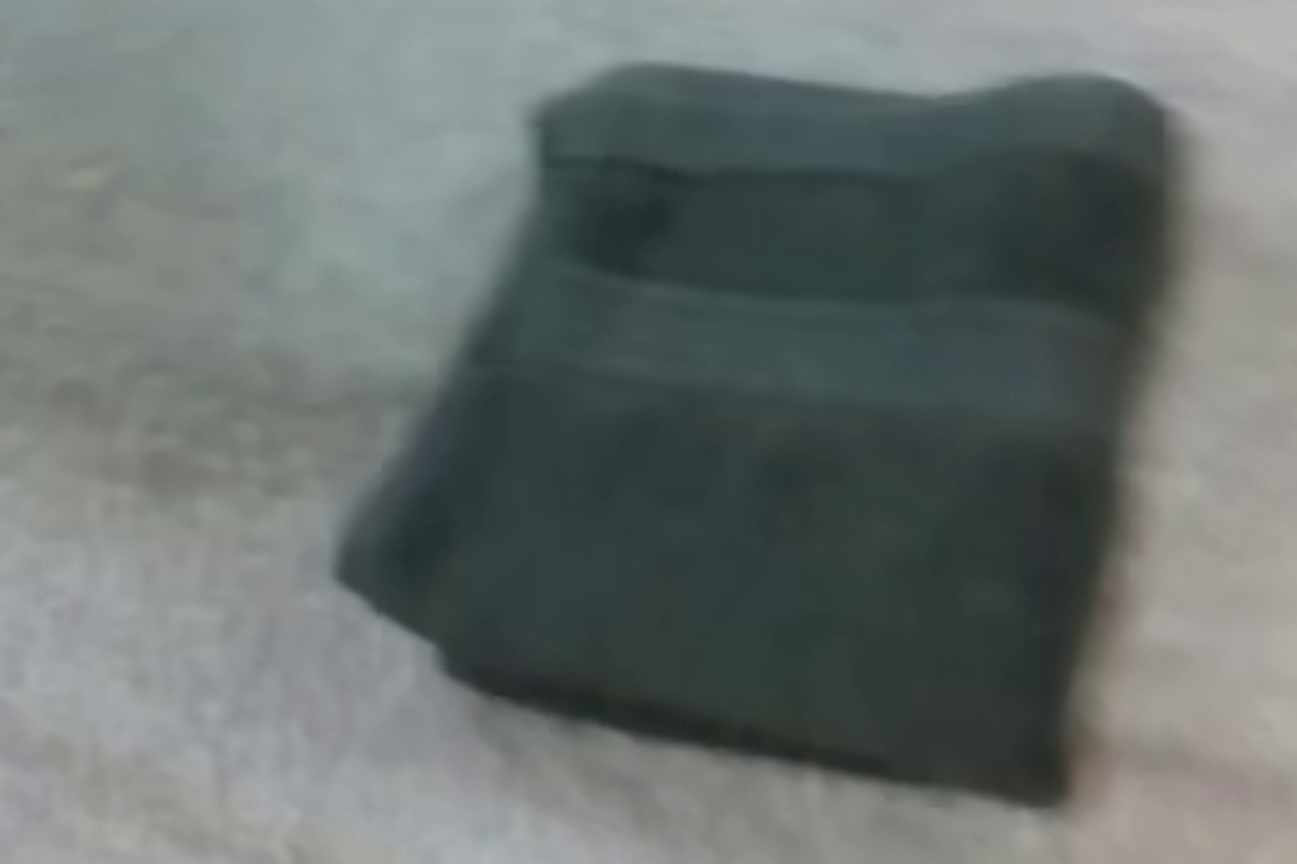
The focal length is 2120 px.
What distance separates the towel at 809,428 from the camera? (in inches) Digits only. 17.5
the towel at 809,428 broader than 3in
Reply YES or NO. YES
